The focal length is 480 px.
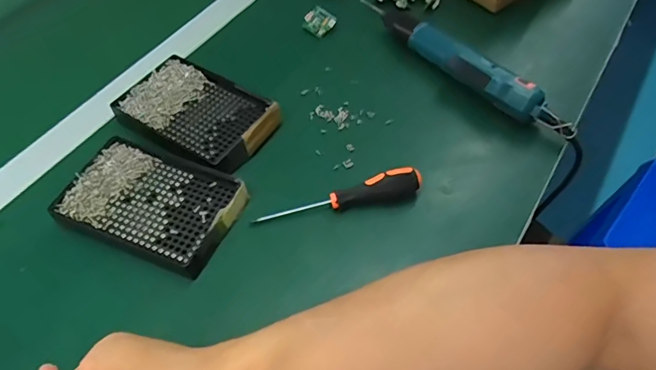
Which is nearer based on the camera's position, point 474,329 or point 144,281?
point 474,329

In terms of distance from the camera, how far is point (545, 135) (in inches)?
17.90

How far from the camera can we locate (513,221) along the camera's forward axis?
1.400ft

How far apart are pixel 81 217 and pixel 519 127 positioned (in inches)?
15.96

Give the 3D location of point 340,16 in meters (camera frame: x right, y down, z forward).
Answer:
(0.014, -0.194, 0.556)

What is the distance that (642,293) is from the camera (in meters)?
0.280

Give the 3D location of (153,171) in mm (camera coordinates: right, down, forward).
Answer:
(-155, -11, 428)

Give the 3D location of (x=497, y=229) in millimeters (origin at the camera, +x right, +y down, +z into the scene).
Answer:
(154, 40, 427)

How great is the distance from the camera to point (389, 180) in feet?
1.333

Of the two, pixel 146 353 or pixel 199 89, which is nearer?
pixel 146 353

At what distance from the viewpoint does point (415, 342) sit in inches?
11.07

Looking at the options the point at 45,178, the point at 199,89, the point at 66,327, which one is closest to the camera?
the point at 66,327

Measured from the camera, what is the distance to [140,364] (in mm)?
258

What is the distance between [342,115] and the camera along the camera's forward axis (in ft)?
1.561

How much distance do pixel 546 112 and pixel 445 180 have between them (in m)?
0.113

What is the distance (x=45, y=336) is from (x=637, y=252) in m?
0.414

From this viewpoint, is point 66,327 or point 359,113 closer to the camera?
point 66,327

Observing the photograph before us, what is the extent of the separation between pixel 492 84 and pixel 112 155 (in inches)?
13.96

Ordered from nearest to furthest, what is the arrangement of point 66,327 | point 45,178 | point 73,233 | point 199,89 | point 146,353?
point 146,353 → point 66,327 → point 73,233 → point 45,178 → point 199,89

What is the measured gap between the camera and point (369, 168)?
0.448 metres

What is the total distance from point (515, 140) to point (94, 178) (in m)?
0.391

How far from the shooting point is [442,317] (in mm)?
284

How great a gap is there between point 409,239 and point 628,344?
0.599 ft
